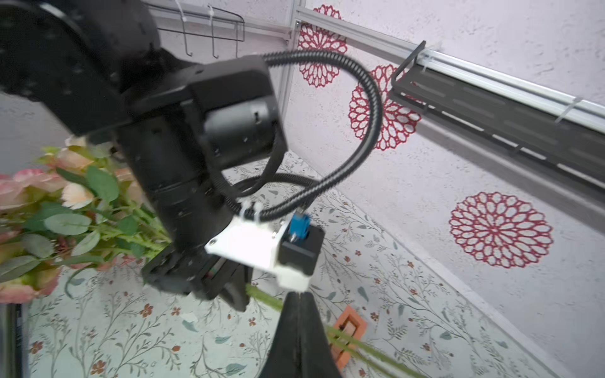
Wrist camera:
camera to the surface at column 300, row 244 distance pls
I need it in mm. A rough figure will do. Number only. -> 154
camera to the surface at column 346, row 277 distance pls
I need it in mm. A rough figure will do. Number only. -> 496
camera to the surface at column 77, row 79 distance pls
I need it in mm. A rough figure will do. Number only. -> 105
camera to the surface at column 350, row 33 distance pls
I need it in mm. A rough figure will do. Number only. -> 560
